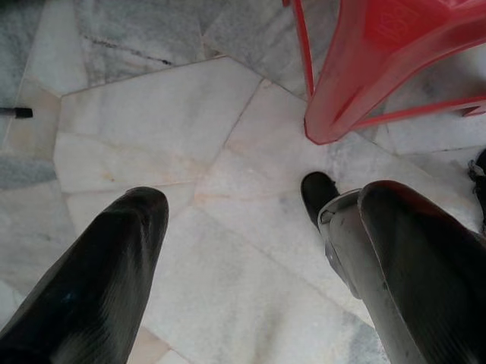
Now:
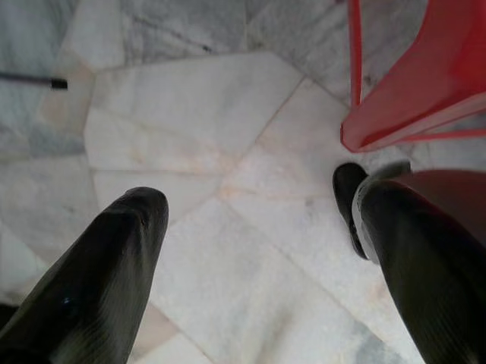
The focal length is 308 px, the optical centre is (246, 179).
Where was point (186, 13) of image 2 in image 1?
[143, 31]
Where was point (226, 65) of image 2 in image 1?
[187, 76]
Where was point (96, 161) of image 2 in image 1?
[68, 184]
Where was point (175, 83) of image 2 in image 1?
[139, 98]
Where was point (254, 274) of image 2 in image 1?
[238, 279]
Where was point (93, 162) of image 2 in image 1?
[65, 187]
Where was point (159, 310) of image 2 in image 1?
[148, 330]
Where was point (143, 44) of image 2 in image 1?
[104, 65]
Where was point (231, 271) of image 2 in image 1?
[215, 279]
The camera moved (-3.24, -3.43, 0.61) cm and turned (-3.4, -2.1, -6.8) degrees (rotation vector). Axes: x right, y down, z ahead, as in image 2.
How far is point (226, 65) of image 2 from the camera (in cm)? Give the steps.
In image 1: (187, 76)
Lens distortion: small
With the camera's turn undone = (187, 76) rotated by (3.4, 2.1, 6.8) degrees = (211, 50)
Parallax in x = 211 - 226 = -15 px
Pixels from centre = 211 - 246 = -35 px
Depth = (focal length * move right - pixels from centre * move ahead) / parallax = (308 * (-3.24) - (-35) * 0.61) / (-15) = (-997.92 - (-21.35)) / (-15) = -976.57 / (-15) = 65.1 cm
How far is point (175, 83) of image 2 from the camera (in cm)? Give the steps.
In image 1: (139, 98)
Lens distortion: small
With the camera's turn undone = (139, 98) rotated by (3.4, 2.1, 6.8) degrees = (161, 68)
Parallax in y = 68 - 83 = -15 px
Pixels from centre = 68 - 179 = -111 px
Depth = (focal length * move down - pixels from centre * move ahead) / parallax = (308 * (-3.43) - (-111) * 0.61) / (-15) = (-1056.44 - (-67.71)) / (-15) = -988.73 / (-15) = 65.9 cm
